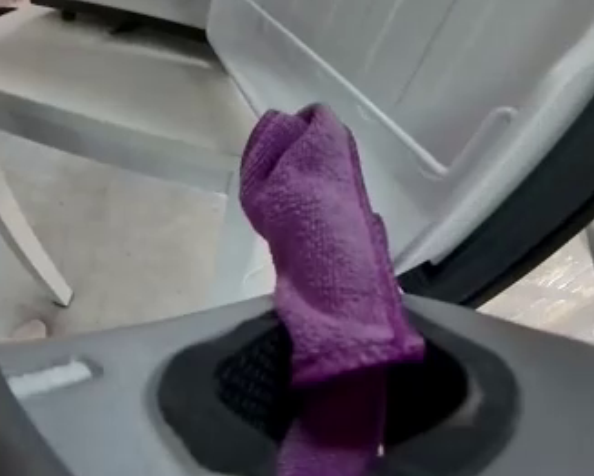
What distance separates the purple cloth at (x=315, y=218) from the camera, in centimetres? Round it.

10 cm

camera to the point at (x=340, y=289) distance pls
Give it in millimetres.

86 mm

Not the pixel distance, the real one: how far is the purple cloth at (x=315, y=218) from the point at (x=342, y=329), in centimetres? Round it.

4 cm

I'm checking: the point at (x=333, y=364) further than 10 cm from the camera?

No

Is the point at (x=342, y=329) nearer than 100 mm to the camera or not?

Yes

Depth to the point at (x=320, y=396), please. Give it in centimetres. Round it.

9 cm

